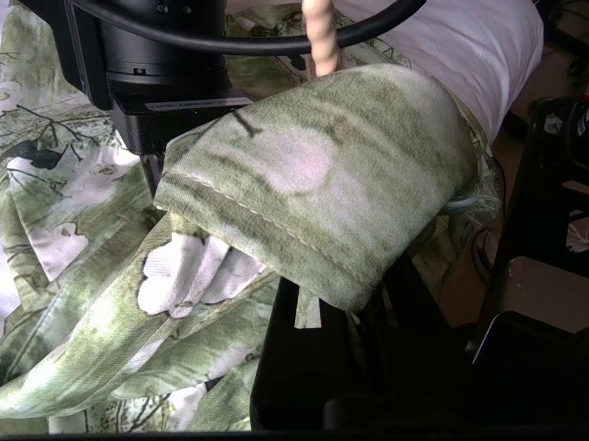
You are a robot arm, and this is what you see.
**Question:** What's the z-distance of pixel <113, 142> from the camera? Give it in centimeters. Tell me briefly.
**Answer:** Roughly 27.8 cm from the viewpoint.

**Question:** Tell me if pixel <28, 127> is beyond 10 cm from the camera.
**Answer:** Yes.

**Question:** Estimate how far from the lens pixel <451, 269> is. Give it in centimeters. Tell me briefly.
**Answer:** Around 33.8 cm.

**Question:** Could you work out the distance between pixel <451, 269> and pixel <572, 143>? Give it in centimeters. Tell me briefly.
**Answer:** About 17.5 cm, straight-line.

